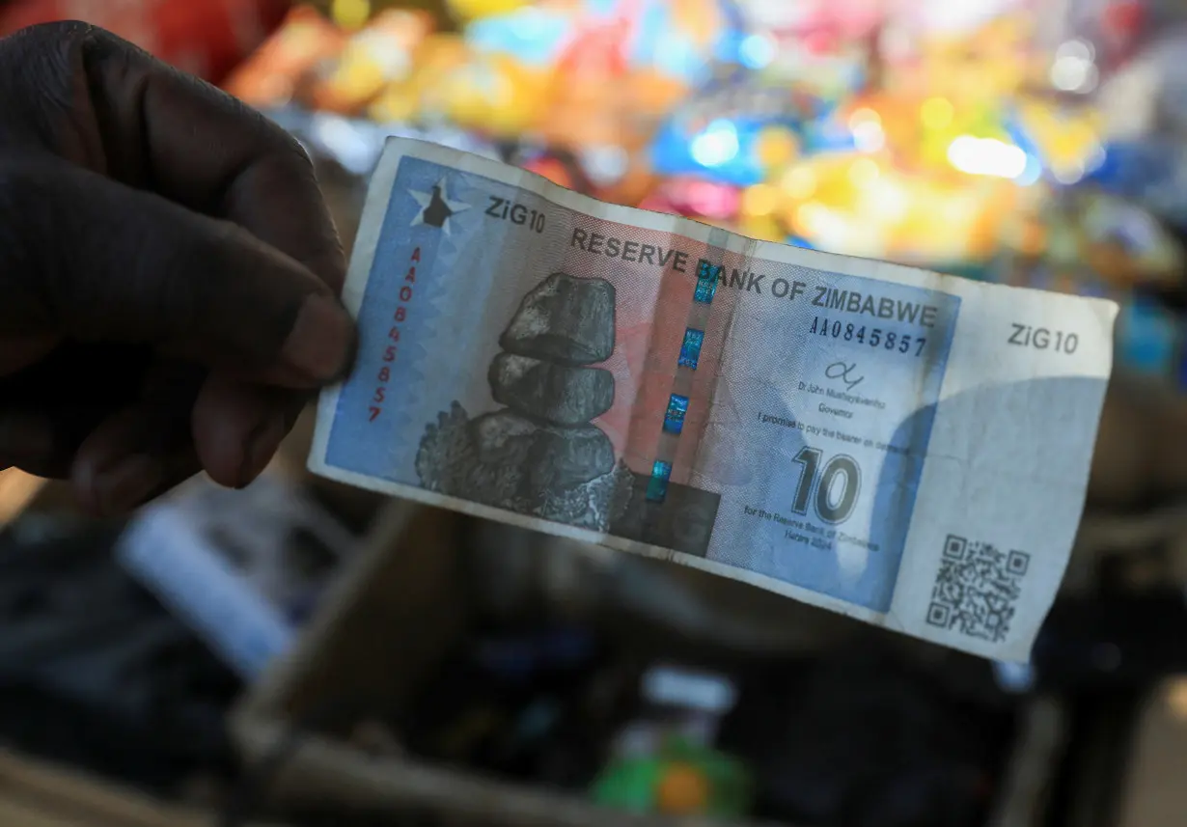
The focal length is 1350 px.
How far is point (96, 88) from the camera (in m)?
0.264
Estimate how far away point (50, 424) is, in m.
0.281
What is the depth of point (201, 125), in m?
0.269
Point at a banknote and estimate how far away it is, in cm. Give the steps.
Pixel: (719, 399)
Edge pixels: (345, 299), (1082, 495)
Span in pixels = √((1082 - 345)² + (495 - 299)²) = 763 px
Real span ≈ 15.1 cm
Distance from the camera = focal length × real span / span in pixels = 1350 × 15.1 / 763 = 26.7 cm
